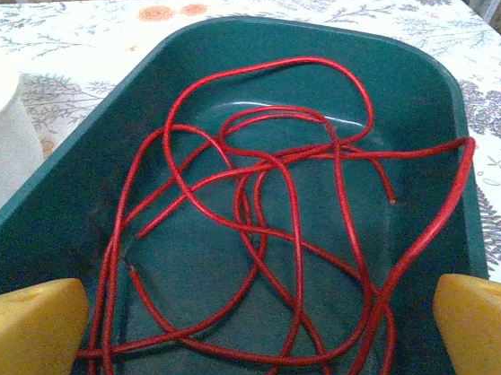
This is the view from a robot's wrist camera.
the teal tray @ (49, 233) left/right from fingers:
8 centimetres to the left
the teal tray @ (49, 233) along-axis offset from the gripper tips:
4 centimetres
